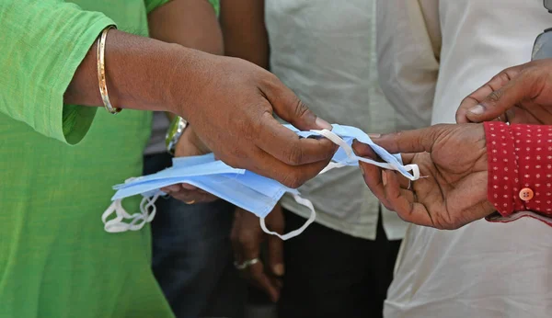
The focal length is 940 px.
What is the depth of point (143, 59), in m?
0.765
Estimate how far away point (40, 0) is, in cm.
75.5
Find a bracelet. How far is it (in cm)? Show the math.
Location: (103, 71)
Edges: (101, 31), (109, 112)
Apparent span = √((109 − 101)² + (112 − 31)²) = 81 px
Actual span ≈ 6.5 cm
Depth = focal length × actual span ÷ apparent span = 940 × 6.5 ÷ 81 = 75.4 cm
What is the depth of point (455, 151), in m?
0.800
